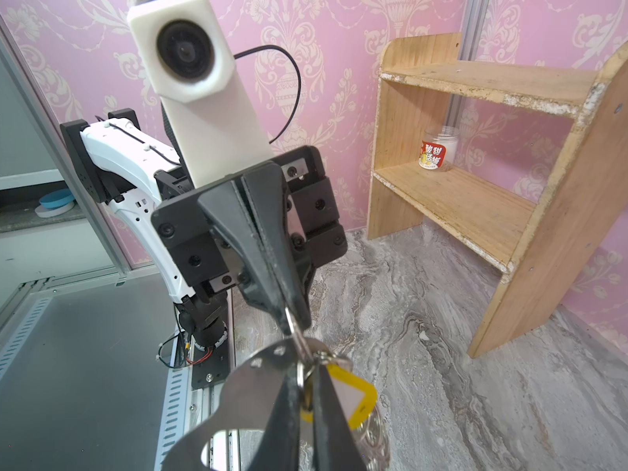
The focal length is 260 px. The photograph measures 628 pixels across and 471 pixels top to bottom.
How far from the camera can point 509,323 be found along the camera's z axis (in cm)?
50.1

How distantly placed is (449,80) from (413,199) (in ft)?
0.72

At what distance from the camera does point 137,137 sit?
0.34 metres

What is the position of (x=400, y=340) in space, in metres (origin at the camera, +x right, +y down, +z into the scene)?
(0.180, 0.205, 0.562)

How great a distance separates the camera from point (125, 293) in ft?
2.27

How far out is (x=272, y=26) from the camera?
575mm

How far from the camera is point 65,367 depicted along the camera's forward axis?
1.771ft

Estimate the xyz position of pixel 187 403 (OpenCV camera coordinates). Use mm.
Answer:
(-230, 285, 478)

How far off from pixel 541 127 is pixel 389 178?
33.8cm

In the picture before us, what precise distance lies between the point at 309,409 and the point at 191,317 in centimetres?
44.8

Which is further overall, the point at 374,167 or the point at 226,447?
the point at 374,167

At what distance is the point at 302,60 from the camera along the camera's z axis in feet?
2.05

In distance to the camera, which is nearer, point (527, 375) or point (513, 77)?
point (513, 77)

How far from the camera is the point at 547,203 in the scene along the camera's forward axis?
337mm

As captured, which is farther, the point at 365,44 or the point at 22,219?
the point at 22,219

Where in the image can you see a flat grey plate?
(253, 387)

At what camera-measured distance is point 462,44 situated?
0.70 meters

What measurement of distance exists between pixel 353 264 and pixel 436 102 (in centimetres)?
43.3
